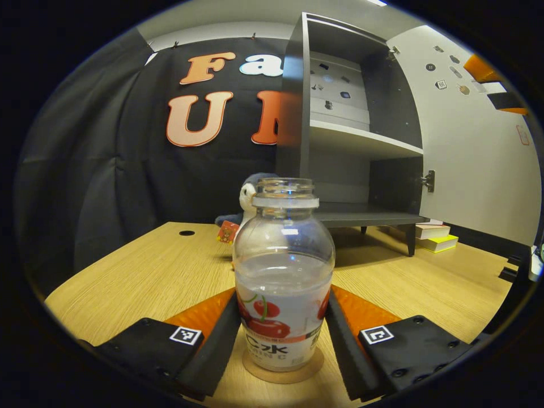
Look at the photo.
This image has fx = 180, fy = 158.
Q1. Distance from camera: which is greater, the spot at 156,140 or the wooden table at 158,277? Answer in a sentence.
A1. Of the spot at 156,140 and the wooden table at 158,277, the one farther from the camera is the spot at 156,140.

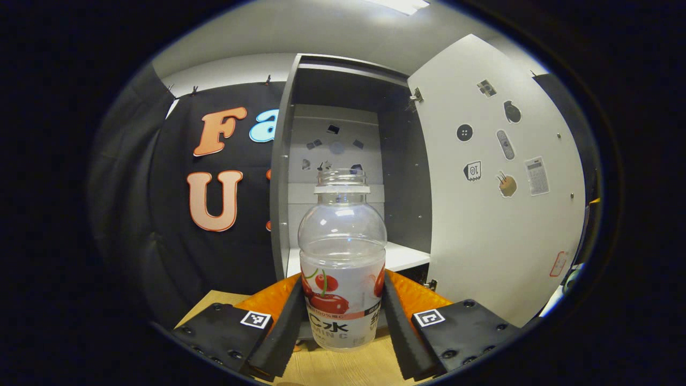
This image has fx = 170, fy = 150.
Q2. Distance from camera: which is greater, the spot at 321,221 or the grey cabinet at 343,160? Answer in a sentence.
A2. Of the spot at 321,221 and the grey cabinet at 343,160, the one farther from the camera is the grey cabinet at 343,160.

